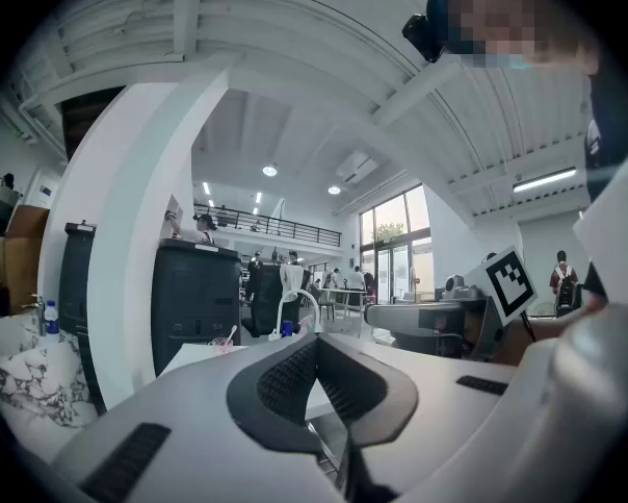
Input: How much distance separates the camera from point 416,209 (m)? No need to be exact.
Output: 4.67 m.
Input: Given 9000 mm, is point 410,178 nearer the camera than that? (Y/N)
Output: Y
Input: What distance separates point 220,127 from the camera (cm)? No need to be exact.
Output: 377 cm, roughly.
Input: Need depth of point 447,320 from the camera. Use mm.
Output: Point 447,320 sits about 120 mm away.
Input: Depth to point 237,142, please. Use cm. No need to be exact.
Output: Estimated at 443 cm.
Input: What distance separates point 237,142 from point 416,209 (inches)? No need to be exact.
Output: Around 257 in.
